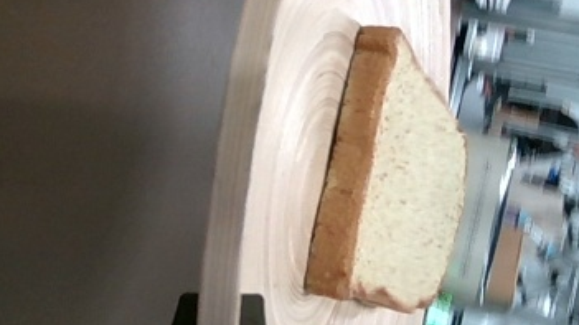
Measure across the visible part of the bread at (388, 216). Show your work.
Physical size ≈ 10.3 cm
Edges: (369, 302), (421, 70)
Size in the image = √((421 − 369)² + (302 − 70)²) = 238 px
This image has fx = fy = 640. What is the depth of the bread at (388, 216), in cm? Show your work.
Distance from the camera = focal length × physical size / size in the image = 640 × 10.3 / 238 = 27.7 cm
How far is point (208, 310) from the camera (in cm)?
11.9
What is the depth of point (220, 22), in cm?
35.7
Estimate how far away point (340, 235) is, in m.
0.247
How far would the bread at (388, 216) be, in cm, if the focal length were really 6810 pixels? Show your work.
Distance from the camera = focal length × physical size / size in the image = 6810 × 10.3 / 238 = 294.7 cm
